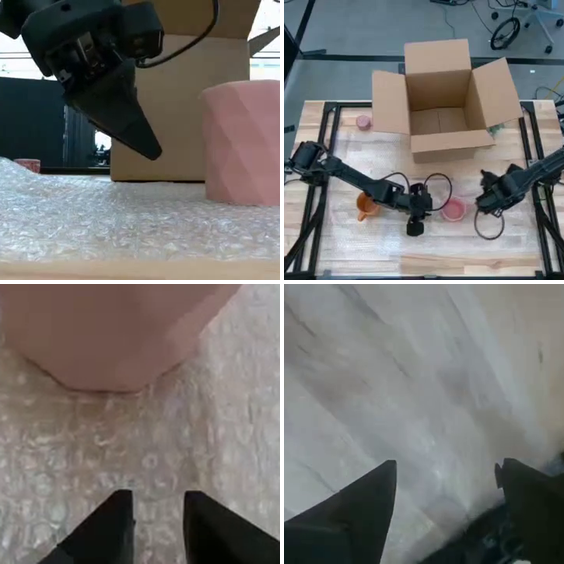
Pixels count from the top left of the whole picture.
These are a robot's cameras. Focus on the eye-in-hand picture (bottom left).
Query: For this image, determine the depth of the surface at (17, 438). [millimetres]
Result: 148 millimetres
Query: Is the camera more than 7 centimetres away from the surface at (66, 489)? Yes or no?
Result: Yes
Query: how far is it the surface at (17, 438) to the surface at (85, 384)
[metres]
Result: 0.029 metres
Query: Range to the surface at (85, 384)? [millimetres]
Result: 153 millimetres
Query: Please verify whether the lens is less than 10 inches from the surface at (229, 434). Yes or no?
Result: Yes
